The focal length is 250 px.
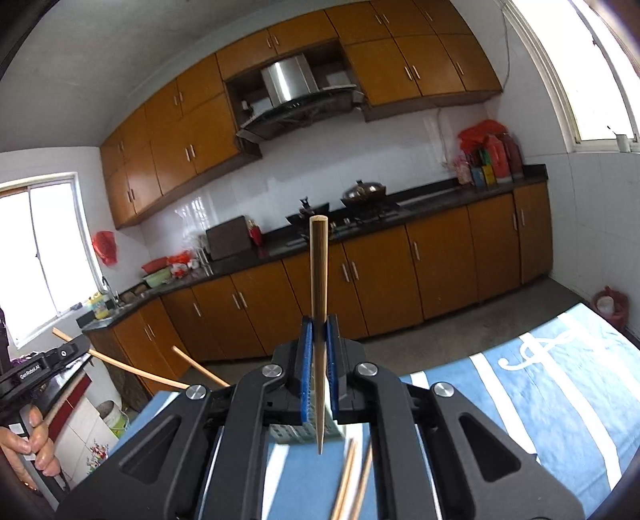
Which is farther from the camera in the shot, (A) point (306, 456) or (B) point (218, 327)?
(B) point (218, 327)

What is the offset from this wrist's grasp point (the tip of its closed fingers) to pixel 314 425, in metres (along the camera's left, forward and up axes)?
(0.010, 0.209, -0.232)

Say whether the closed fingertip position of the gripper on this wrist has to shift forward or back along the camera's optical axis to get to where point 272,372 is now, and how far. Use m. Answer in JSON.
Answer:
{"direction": "back", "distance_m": 0.051}

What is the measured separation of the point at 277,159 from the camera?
1914mm

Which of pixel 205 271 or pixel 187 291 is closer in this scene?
pixel 187 291

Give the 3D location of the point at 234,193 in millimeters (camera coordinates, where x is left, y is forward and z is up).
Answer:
(754, 2035, 589)

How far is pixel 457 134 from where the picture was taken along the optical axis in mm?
1647

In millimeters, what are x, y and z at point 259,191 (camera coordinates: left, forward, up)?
(517, 2003, 581)

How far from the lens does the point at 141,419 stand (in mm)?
458

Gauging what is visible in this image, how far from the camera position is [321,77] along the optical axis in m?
1.666

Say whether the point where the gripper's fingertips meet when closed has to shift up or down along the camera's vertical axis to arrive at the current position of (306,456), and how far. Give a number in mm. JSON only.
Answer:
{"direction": "down", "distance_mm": 301}

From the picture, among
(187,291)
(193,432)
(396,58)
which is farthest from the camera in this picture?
(187,291)

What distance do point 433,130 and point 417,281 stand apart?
49.60 inches

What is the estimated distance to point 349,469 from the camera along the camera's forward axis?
279 mm

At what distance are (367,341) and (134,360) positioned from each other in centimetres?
170.3

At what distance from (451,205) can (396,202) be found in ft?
2.069

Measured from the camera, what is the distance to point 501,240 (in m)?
1.294

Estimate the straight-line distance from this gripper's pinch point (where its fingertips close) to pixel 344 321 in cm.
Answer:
151.0

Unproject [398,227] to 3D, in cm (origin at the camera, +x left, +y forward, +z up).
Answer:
(-45.5, 137.4, 18.8)

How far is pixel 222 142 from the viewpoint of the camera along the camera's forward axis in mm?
1545

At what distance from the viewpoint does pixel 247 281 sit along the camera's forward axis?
158.4cm

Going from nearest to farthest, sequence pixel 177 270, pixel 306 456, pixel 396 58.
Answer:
1. pixel 306 456
2. pixel 396 58
3. pixel 177 270

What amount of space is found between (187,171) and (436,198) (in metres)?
1.876

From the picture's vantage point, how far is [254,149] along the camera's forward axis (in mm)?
1779

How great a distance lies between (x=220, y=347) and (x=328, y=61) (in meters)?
2.525

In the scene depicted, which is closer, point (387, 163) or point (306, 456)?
point (306, 456)

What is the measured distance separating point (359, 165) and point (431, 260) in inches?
37.48
